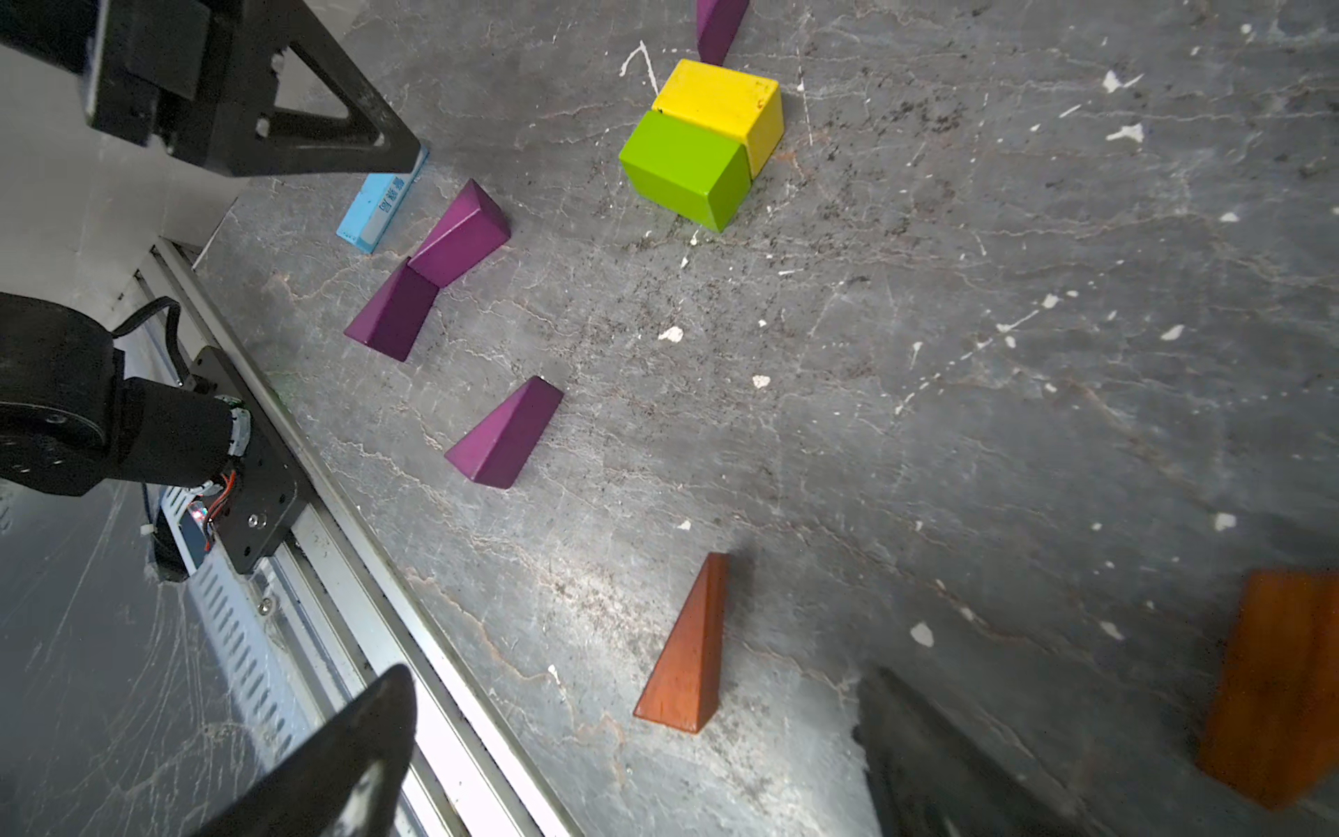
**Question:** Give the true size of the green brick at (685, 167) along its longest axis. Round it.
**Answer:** 7cm

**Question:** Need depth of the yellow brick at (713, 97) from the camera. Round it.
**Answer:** 23cm

